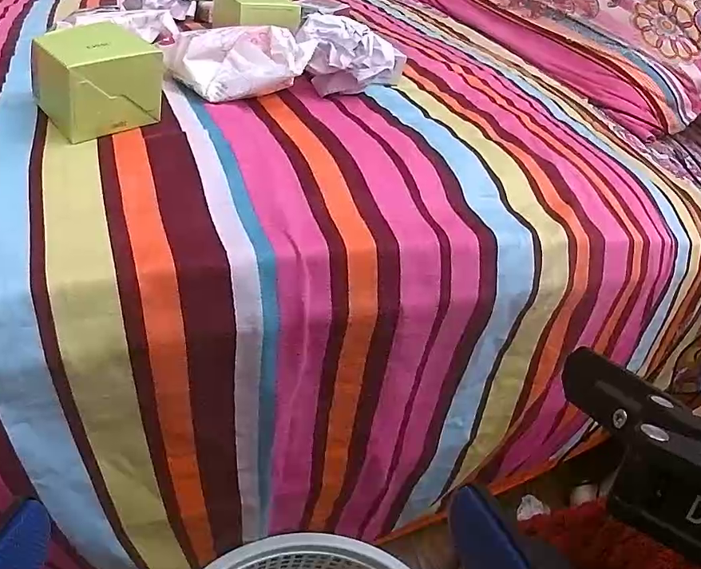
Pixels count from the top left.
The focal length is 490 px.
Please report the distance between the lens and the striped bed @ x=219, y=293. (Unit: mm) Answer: Approx. 206 mm.
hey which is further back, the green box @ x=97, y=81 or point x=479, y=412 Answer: Point x=479, y=412.
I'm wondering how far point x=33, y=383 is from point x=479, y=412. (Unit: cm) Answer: Approx. 29.7 cm.
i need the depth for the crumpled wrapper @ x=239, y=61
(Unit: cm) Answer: Approx. 29.2 cm.
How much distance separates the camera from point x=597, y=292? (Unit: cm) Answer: Approx. 33.2 cm.
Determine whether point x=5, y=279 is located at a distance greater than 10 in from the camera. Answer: No.
